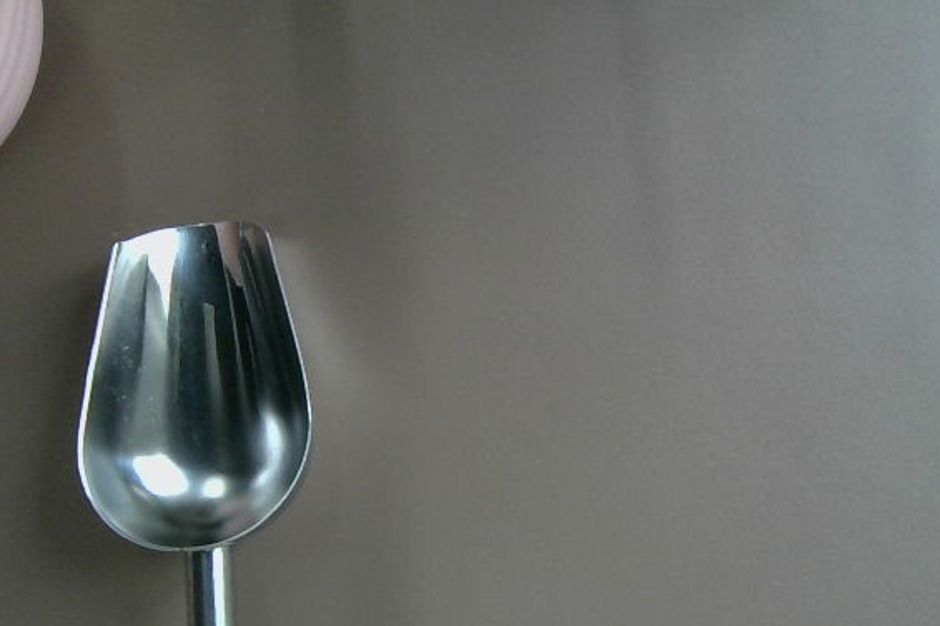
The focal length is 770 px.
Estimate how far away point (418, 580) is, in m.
0.36
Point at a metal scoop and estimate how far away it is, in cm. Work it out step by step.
Position in the image: (193, 433)
Edges: (81, 481), (277, 510)
Size in pixels = √((277 − 81)² + (510 − 481)²) = 198 px
True size ≈ 8.2 cm
Distance = focal length × true size ÷ size in pixels = 770 × 8.2 ÷ 198 = 31.9 cm
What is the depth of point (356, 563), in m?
0.36
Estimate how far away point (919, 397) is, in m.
0.37
